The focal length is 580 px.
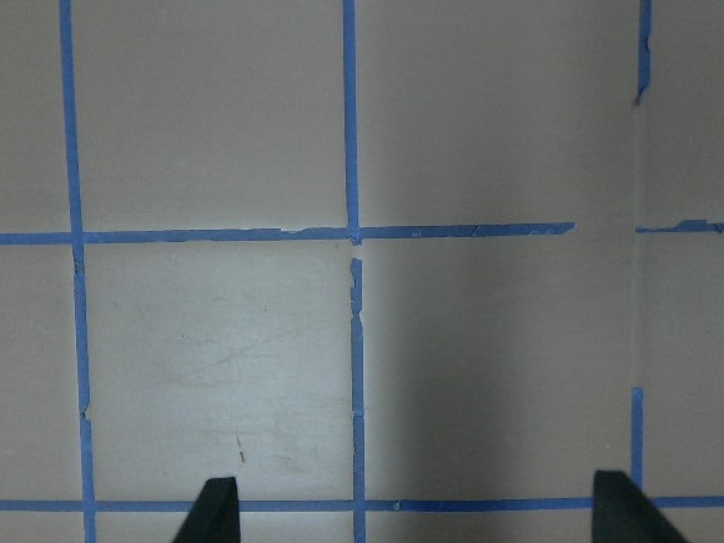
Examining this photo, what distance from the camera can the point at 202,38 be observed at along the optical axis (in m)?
0.490

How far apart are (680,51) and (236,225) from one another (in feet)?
1.308

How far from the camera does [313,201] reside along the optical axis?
19.48 inches

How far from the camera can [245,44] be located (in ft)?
1.604

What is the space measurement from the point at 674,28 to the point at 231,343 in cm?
45.7

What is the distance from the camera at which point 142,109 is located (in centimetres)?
49.5

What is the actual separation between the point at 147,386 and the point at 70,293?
10.5 cm

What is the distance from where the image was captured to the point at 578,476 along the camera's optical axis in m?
0.501

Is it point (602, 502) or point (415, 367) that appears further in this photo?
point (415, 367)

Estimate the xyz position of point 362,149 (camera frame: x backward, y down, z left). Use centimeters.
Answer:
(-49.1, -10.4, -0.1)

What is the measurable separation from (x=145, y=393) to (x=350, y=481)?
196 mm

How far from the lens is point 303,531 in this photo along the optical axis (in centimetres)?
51.1

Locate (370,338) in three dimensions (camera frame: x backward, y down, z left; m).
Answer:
(-0.500, 0.058, -0.007)

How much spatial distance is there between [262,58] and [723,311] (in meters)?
0.446

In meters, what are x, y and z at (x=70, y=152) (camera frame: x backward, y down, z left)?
(-0.499, -0.102, 0.250)

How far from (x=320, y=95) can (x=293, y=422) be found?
0.926ft

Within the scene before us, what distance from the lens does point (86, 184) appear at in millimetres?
500

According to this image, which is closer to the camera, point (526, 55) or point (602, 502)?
point (602, 502)

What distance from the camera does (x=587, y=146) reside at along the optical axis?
19.10 inches

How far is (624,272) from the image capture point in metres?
0.490

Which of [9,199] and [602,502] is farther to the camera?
[9,199]
